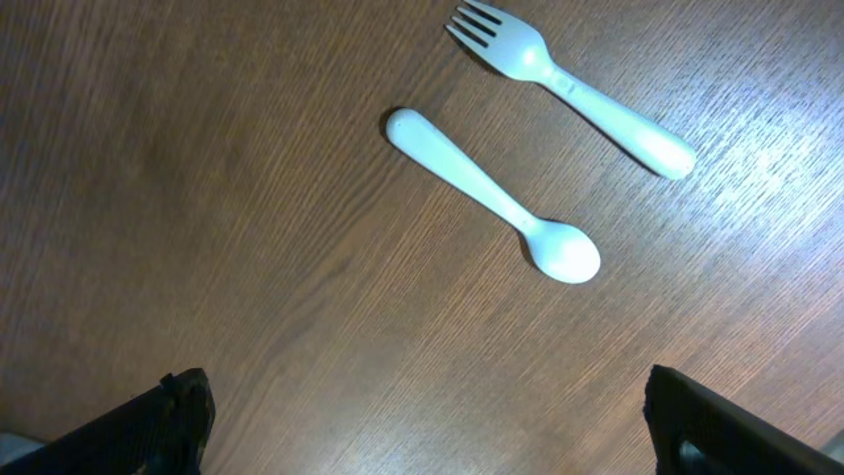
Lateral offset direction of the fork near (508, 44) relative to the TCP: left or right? I'm going with right.
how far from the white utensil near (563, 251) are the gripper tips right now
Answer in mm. Estimated at 188 mm.
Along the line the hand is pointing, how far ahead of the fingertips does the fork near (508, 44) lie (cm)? It's 16.7 cm.
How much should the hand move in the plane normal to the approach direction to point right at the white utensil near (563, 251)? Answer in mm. You'd move 87 mm to the right and 45 mm down.
